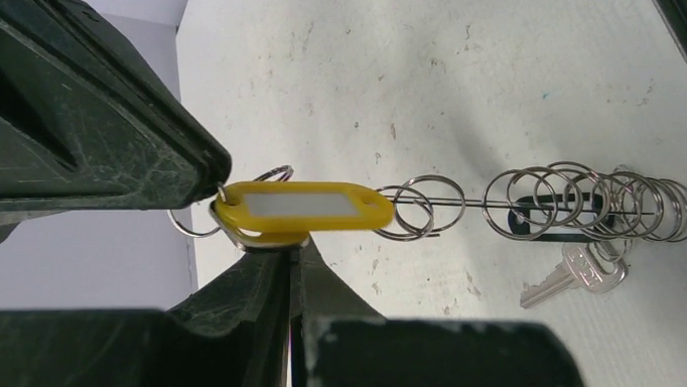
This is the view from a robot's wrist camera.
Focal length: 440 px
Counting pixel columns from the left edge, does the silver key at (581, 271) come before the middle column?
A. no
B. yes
A. no
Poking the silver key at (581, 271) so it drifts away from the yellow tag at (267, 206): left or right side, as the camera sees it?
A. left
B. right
A. left
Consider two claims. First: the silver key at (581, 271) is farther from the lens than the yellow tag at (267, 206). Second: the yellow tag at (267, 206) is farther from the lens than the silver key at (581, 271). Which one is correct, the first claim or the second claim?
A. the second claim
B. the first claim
B. the first claim
